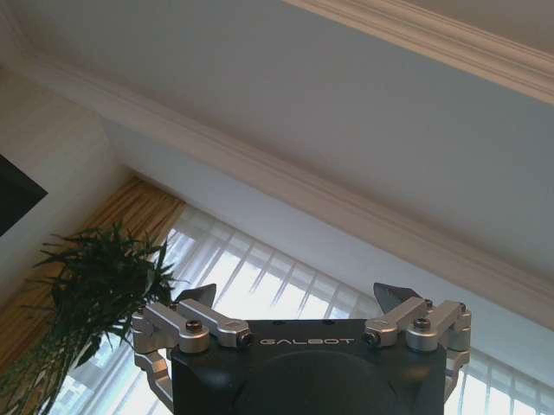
Question: the depth at the spot at (177, 47)?
Answer: 1.75 metres

Question: Could you estimate how much farther the spot at (57, 111) is from the camera than the spot at (499, 31)?
Answer: 0.96 metres

Question: Need the closer of the spot at (170, 220) and the spot at (19, 188) to the camera.
Answer: The spot at (19, 188)

